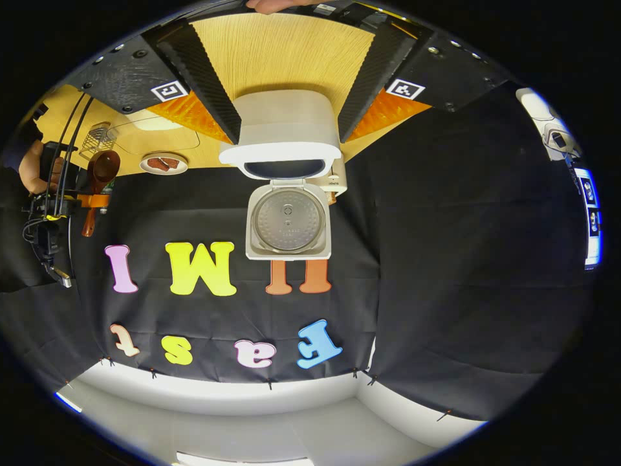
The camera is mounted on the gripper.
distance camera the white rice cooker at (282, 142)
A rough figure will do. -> roughly 29 centimeters
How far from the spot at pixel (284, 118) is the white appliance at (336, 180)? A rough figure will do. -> roughly 38 centimeters
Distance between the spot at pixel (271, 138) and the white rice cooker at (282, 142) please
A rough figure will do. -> roughly 2 centimeters
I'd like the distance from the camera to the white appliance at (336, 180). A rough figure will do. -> roughly 65 centimeters
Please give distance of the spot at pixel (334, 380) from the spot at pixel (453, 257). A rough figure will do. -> roughly 110 centimeters
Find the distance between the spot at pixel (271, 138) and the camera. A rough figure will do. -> roughly 28 centimeters
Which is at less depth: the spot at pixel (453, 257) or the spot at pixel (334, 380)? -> the spot at pixel (453, 257)
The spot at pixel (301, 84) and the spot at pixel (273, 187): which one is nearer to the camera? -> the spot at pixel (301, 84)
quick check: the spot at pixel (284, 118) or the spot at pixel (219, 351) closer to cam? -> the spot at pixel (284, 118)
